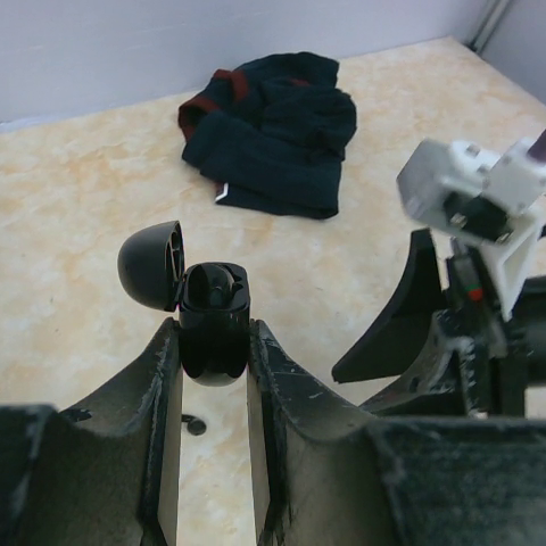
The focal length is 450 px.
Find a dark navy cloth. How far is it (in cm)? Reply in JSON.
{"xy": [269, 130], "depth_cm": 50.5}
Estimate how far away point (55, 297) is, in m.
0.410
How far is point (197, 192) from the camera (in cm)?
50.1
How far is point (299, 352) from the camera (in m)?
0.402
